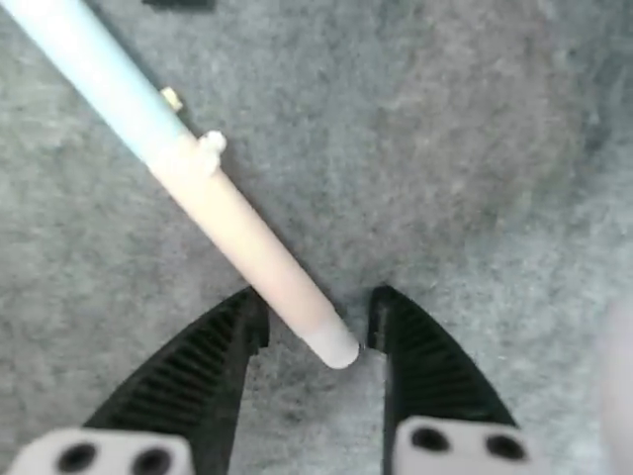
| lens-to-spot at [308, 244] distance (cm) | 11.9 |
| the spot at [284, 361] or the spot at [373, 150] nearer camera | spot at [373, 150] |
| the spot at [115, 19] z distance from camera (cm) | 9.5 |
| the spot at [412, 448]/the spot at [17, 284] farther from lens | spot at [17, 284] |
